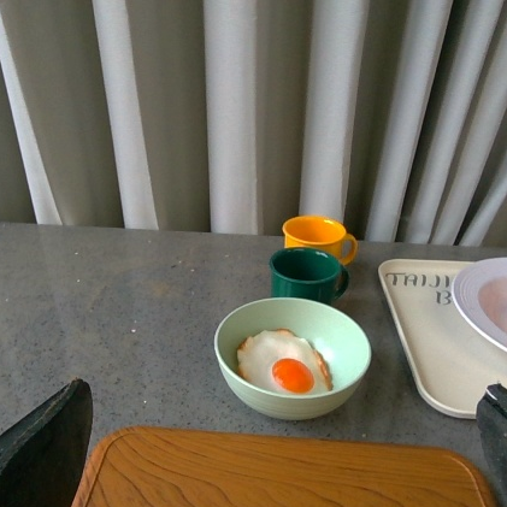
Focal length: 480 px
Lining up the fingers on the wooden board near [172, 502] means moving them 5.2cm to the left and 21.3cm down.
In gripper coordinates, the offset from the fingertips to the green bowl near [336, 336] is 8.1cm to the right, 18.1cm down and 28.2cm forward.
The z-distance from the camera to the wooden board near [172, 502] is 32.3cm.
